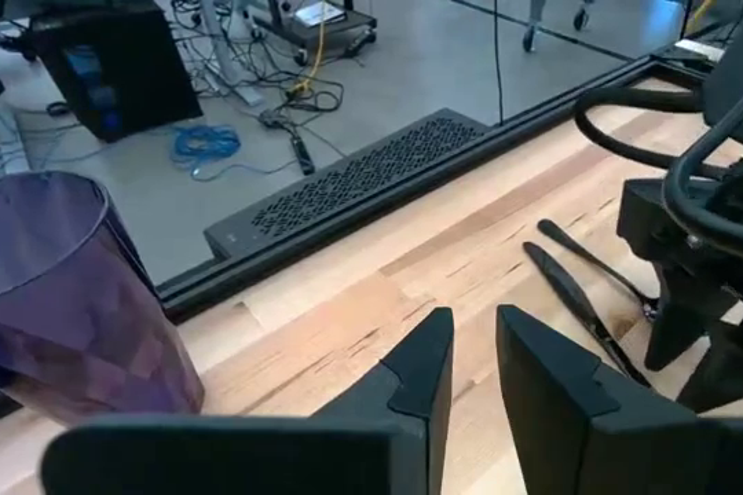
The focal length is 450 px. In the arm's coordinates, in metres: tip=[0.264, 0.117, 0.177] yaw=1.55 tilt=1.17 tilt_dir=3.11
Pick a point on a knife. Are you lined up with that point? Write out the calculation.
Knife: pixel (573, 296)
Going straight down, the gripper lands: below the image
Gap right in the image: about 0.104 m
Gap up in the image: about 0.170 m
Image right, in the arm's axes = (cos(yaw), sin(yaw)) = (cos(1.55), sin(1.55)) = (0.021, 1.000)
Image up, in the arm's axes = (-sin(yaw), cos(yaw)) = (-1.000, 0.021)
Move = gap right * image right + gap up * image up = 0.104 * (0.021, 1.000) + 0.170 * (-1.000, 0.021) = (-0.168, 0.108) m
Goal = tip + move = (0.264, 0.117) + (-0.168, 0.108) = (0.096, 0.225) m
Length of the move = sqrt((-0.168)^2 + 0.108^2) = 0.200 m
Lined up (within 0.02 m)? 0.200 >= 0.02, so no
